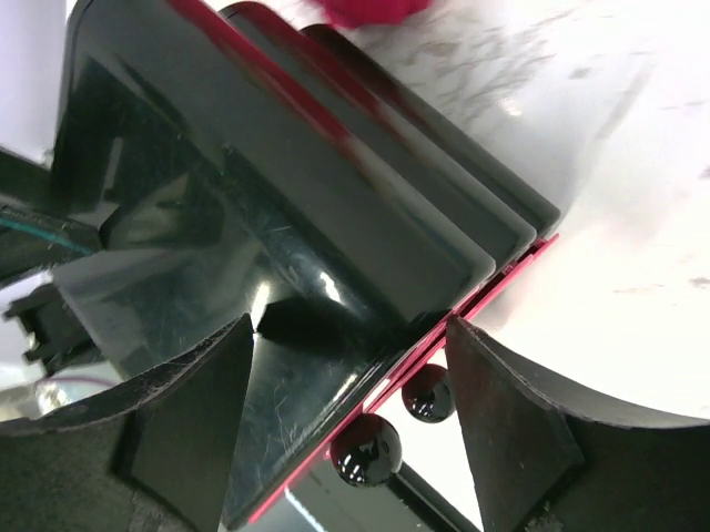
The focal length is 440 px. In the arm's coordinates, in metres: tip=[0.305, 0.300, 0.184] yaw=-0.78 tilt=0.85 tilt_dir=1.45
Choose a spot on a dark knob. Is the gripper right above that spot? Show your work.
Dark knob: at (366, 451)
Going straight down, the gripper lands at: (347, 327)
Offset right in the picture ≈ -0.003 m
Offset up in the picture ≈ -0.061 m
Picture right, in the arm's axes = (cos(yaw), sin(yaw)) = (cos(-0.78), sin(-0.78)) = (0.711, -0.703)
Picture up, in the arm's axes = (-sin(yaw), cos(yaw)) = (0.703, 0.711)
Move = offset right * picture right + offset up * picture up = -0.003 * (0.711, -0.703) + (-0.061) * (0.703, 0.711) = (-0.045, -0.041) m
New position = tip + move = (0.305, 0.300) + (-0.045, -0.041) = (0.260, 0.259) m
Length of the move = sqrt((-0.045)^2 + (-0.041)^2) = 0.061 m
Lined up (within 0.02 m)? 0.061 >= 0.02, so no
